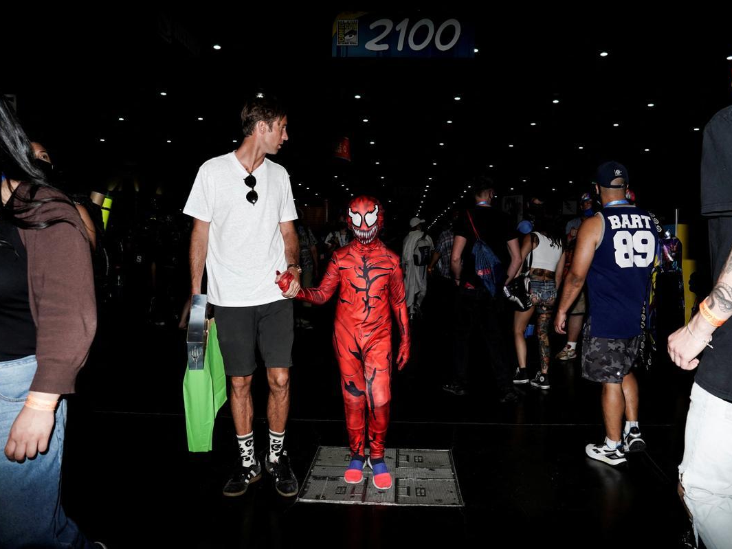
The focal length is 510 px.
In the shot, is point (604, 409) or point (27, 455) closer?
point (27, 455)

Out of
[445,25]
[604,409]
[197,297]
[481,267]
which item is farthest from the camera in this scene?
[445,25]

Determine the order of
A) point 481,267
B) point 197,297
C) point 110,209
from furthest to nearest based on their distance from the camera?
point 110,209
point 481,267
point 197,297

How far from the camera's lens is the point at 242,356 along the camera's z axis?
10.1 feet

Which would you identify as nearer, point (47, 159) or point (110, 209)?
point (47, 159)

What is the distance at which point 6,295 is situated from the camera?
1474 millimetres

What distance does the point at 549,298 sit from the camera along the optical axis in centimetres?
562

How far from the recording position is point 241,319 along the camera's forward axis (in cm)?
307

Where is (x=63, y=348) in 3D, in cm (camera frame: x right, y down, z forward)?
(-85, 21, 147)

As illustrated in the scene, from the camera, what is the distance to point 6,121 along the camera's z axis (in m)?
1.48

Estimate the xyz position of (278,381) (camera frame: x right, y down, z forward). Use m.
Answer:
(-0.53, 0.65, 3.13)

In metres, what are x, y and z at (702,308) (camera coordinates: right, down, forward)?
(1.06, 0.11, 1.57)

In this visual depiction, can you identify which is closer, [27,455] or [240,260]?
[27,455]

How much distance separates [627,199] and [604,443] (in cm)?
175

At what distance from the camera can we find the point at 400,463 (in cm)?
349

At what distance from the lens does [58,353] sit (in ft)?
4.81

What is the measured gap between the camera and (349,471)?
3192 millimetres

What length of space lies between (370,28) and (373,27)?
0.05 meters

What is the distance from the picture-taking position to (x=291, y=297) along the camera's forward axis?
10.1ft

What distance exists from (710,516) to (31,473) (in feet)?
7.00

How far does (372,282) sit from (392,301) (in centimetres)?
20

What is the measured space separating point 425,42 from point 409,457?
17.4ft

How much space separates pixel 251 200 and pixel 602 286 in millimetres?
2372
